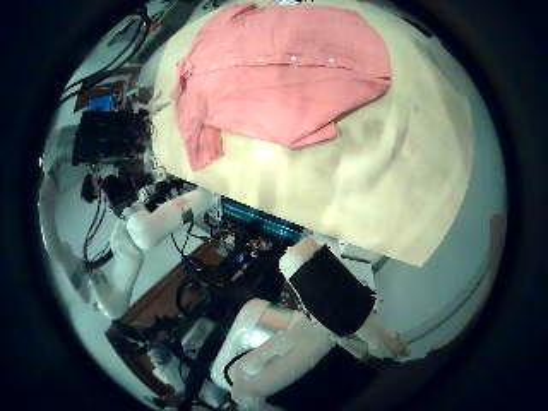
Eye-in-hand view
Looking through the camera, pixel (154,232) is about 26.8 cm away.
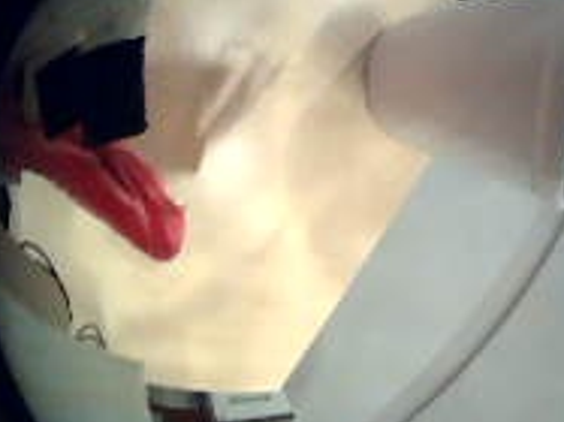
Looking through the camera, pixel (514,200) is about 41.0 cm away.
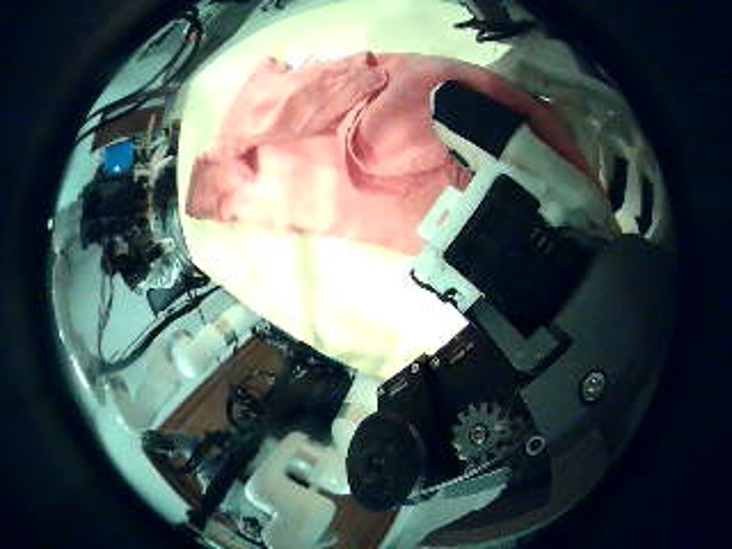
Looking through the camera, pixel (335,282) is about 29.4 cm away.
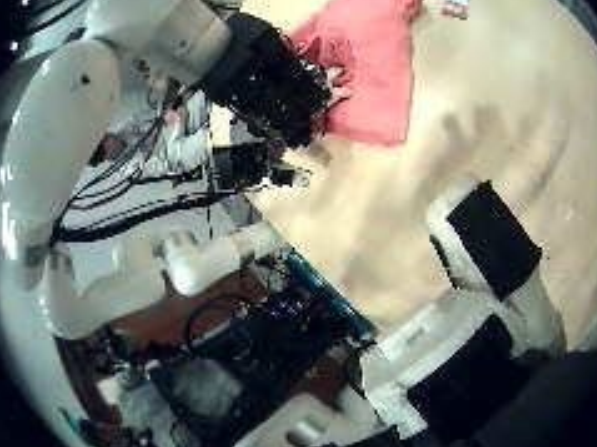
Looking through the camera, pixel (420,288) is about 29.2 cm away.
